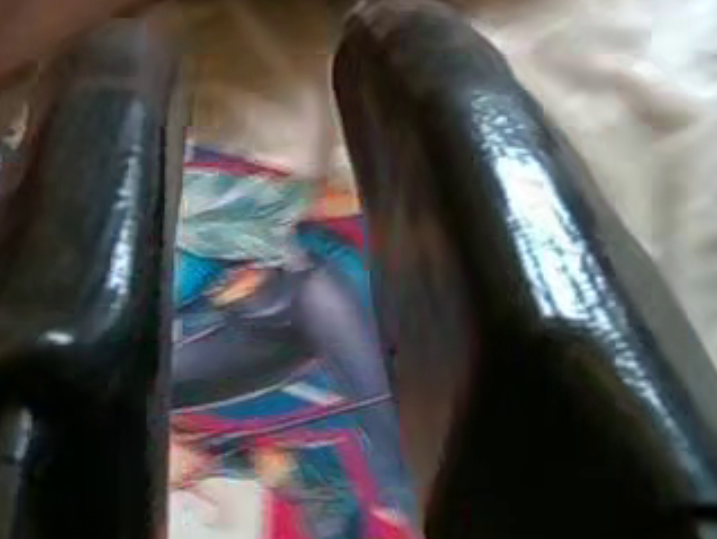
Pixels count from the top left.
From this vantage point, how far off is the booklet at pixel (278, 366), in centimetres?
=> 29.4 centimetres
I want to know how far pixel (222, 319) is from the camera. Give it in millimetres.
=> 302 millimetres
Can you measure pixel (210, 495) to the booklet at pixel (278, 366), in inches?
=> 1.8 inches
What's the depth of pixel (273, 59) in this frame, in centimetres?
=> 37.4 centimetres
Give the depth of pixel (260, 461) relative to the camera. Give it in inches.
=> 11.0 inches
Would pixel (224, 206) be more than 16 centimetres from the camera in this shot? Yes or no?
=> yes
